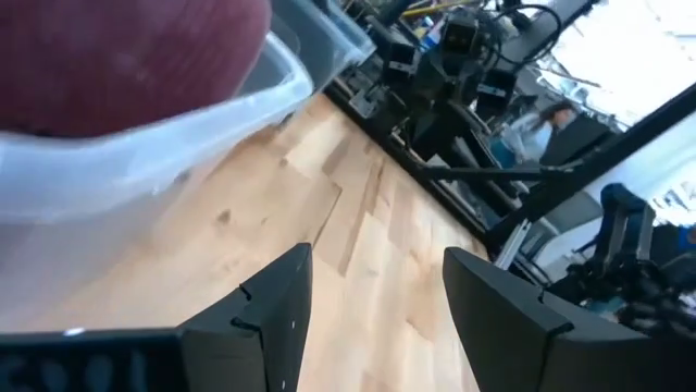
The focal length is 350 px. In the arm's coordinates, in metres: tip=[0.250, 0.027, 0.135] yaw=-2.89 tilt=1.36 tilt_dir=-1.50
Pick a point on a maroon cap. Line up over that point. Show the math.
Maroon cap: at (114, 64)
Where the gripper would land: (340, 295)
Gap right in the image ≈ -0.117 m
Gap up in the image ≈ 0.095 m
Image right, in the arm's axes = (cos(yaw), sin(yaw)) = (cos(-2.89), sin(-2.89)) = (-0.969, -0.249)
Image up, in the arm's axes = (-sin(yaw), cos(yaw)) = (0.249, -0.969)
Move = gap right * image right + gap up * image up = -0.117 * (-0.969, -0.249) + 0.095 * (0.249, -0.969) = (0.137, -0.063) m
Target = tip + move = (0.250, 0.027) + (0.137, -0.063) = (0.387, -0.036) m
Distance to move = sqrt(0.137^2 + (-0.063)^2) = 0.151 m
Lined up before the move (within 0.02 m)? 0.151 >= 0.02, so no
